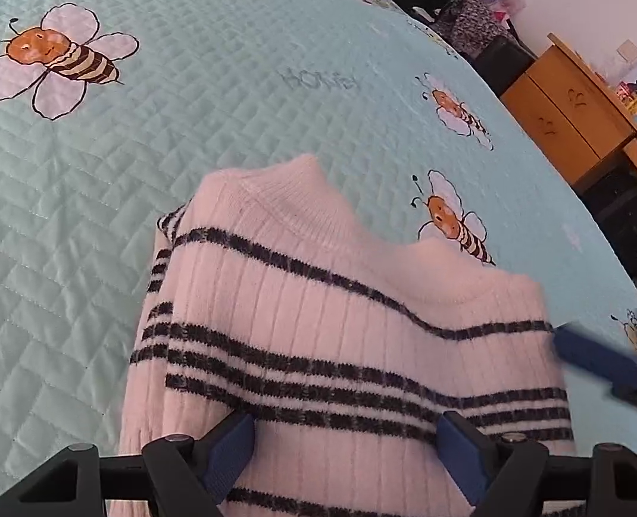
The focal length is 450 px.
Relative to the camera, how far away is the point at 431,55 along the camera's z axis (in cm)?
78.1

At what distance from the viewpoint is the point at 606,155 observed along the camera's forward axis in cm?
113.1

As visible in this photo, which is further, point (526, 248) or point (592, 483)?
point (526, 248)

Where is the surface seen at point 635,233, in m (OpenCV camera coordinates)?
(1.049, -0.116, 1.202)

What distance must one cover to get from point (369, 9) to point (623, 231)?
107.7 cm

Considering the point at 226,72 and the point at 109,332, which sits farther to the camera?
the point at 226,72

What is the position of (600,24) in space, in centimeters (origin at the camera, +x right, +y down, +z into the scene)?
(119.6, -108.0, 144.8)

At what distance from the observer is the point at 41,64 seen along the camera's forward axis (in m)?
0.265

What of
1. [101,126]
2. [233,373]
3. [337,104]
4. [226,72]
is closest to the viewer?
[233,373]

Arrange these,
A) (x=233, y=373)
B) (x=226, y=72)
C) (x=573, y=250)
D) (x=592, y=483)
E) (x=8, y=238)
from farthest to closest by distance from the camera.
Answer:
(x=573, y=250) > (x=226, y=72) > (x=8, y=238) > (x=233, y=373) > (x=592, y=483)

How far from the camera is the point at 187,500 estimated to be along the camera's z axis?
69 mm

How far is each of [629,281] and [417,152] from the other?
1.588 ft

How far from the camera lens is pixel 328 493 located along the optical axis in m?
0.126

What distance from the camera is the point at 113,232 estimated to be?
217mm

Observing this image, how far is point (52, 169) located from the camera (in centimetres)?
22.0

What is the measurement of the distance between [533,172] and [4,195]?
69.8cm

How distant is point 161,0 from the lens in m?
0.414

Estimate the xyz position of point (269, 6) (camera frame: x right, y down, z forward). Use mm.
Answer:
(-71, -351, 541)

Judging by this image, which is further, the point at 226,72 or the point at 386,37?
the point at 386,37

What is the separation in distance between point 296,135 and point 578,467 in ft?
1.078

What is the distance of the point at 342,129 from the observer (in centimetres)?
40.6

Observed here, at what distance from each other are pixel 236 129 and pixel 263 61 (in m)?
0.141

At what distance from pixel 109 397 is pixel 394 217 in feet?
0.849
